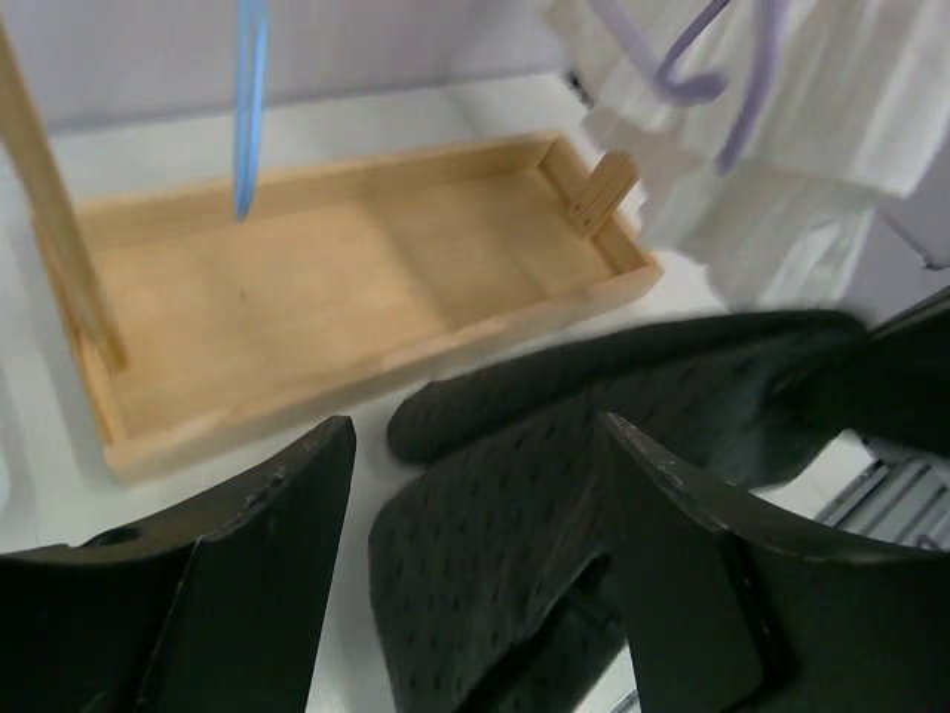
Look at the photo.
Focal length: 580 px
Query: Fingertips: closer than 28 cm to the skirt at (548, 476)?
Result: Yes.
